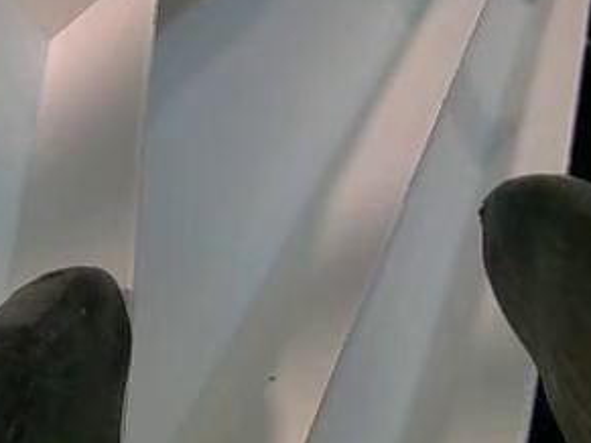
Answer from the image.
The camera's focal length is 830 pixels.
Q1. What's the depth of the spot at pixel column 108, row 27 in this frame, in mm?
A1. 140 mm

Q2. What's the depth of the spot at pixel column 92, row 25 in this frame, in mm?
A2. 144 mm

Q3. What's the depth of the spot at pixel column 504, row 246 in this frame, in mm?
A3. 101 mm

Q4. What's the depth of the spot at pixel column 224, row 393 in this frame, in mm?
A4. 137 mm

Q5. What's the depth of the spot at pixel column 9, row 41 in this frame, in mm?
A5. 145 mm

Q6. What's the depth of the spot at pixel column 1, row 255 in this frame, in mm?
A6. 124 mm

